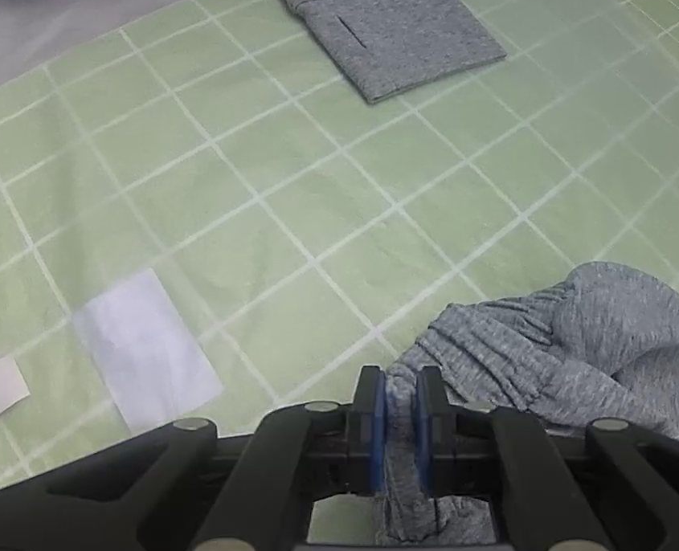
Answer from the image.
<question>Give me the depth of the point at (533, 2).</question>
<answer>352 mm.</answer>
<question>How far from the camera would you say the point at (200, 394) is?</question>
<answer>215 mm.</answer>
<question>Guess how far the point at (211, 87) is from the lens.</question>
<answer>281 mm.</answer>
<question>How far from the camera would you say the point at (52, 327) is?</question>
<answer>218 mm.</answer>
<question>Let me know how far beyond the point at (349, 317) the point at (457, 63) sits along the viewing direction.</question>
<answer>68 mm.</answer>
